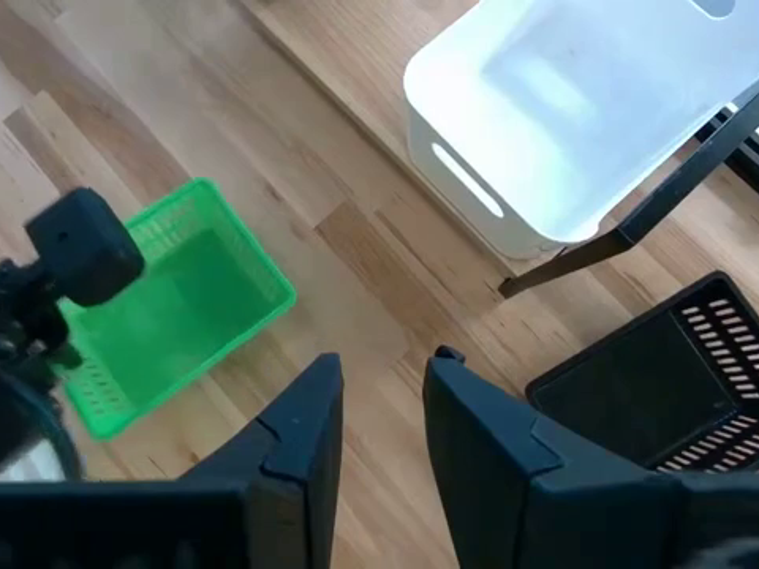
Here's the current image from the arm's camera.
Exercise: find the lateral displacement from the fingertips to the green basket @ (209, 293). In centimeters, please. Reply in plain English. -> Compared with the fingertips, the green basket @ (209, 293) sits off to the side by 11.1 centimeters left.
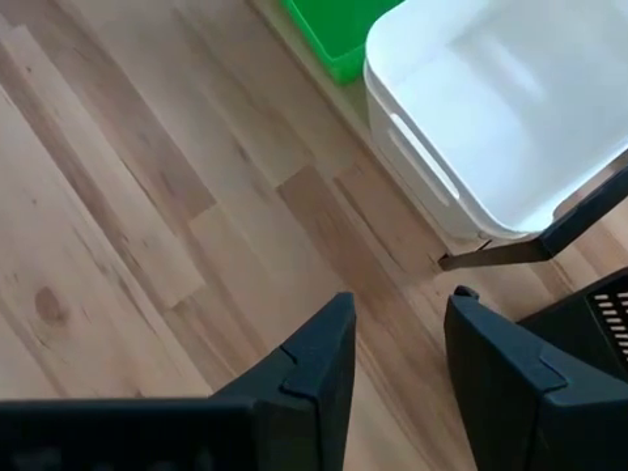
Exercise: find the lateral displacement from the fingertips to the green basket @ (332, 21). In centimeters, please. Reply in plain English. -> Compared with the fingertips, the green basket @ (332, 21) sits off to the side by 3.9 centimeters left.
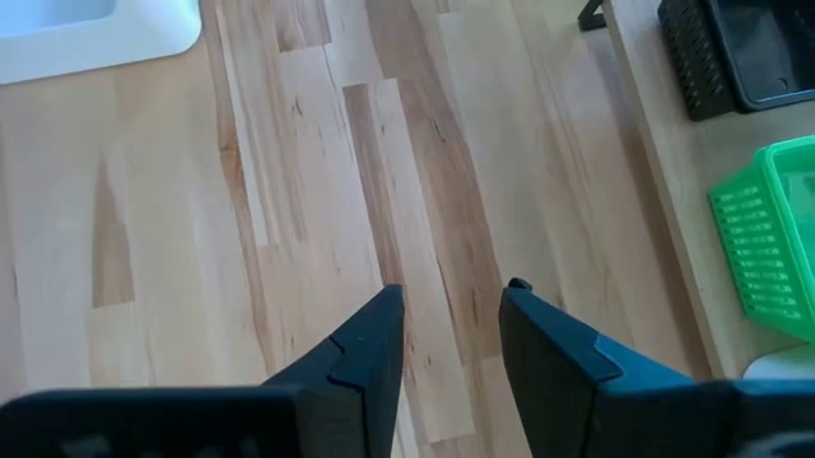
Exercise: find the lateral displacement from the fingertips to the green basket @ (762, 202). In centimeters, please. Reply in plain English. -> Compared with the fingertips, the green basket @ (762, 202) sits off to the side by 18.6 centimeters right.
